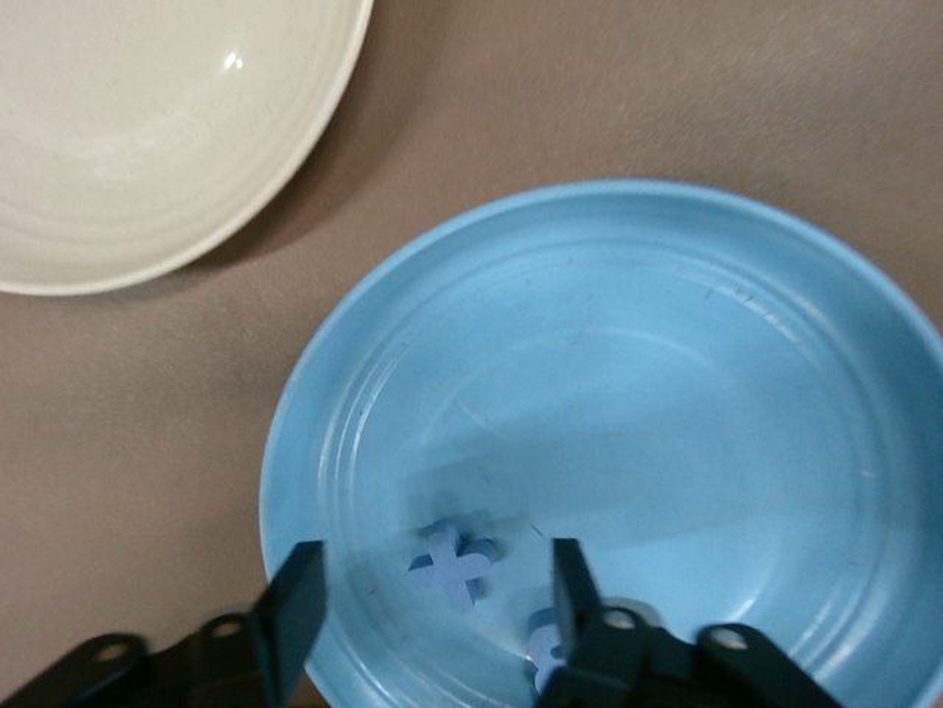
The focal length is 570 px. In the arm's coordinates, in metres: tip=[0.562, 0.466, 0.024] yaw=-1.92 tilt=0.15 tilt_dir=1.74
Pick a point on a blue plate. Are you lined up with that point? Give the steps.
Blue plate: pixel (656, 372)
Where the gripper would land: (448, 529)
Offset right in the image ≈ 0.063 m
Offset up in the image ≈ 0.052 m
Image right, in the arm's axes = (cos(yaw), sin(yaw)) = (cos(-1.92), sin(-1.92)) = (-0.342, -0.940)
Image up, in the arm's axes = (-sin(yaw), cos(yaw)) = (0.940, -0.342)
Move = offset right × image right + offset up × image up = 0.063 × (-0.342, -0.940) + 0.052 × (0.940, -0.342) = (0.027, -0.077) m
Goal = tip + move = (0.562, 0.466) + (0.027, -0.077) = (0.589, 0.389) m
Distance to move = √(0.027² + (-0.077)²) = 0.082 m
Lined up (within 0.02 m)? 0.082 ≥ 0.02, so no
